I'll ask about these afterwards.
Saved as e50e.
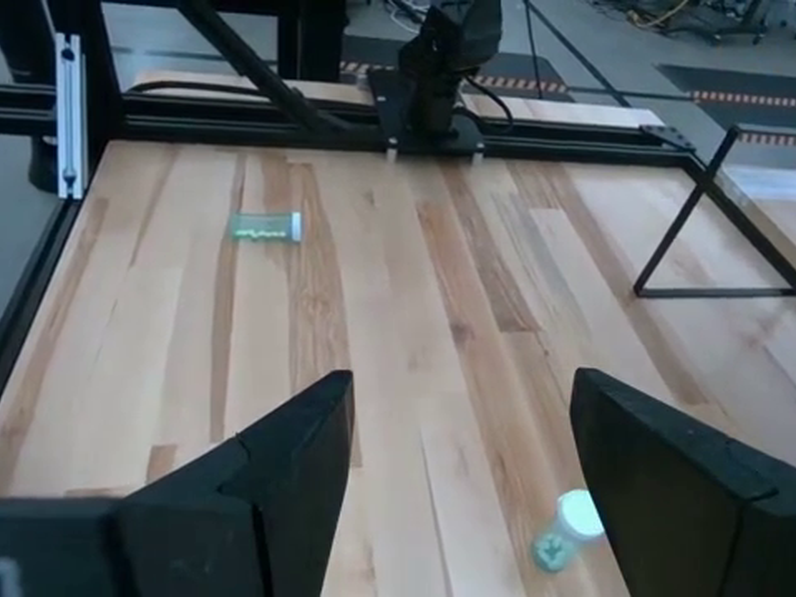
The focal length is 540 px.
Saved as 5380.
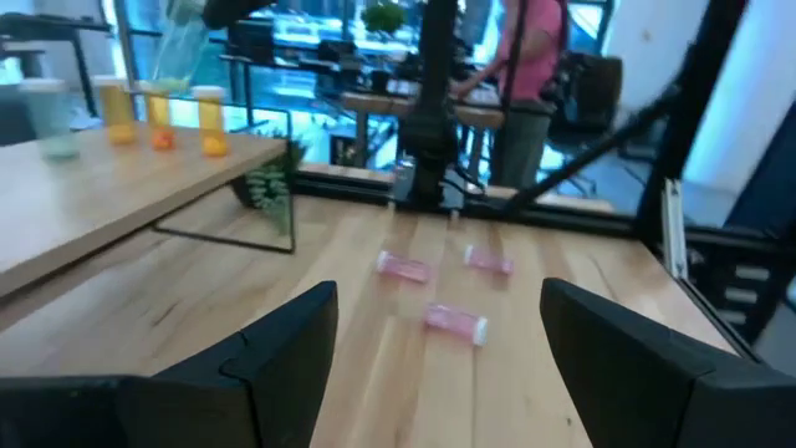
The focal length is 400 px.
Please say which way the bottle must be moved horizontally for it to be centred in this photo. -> right
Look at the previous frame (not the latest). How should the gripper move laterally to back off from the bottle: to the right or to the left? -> right
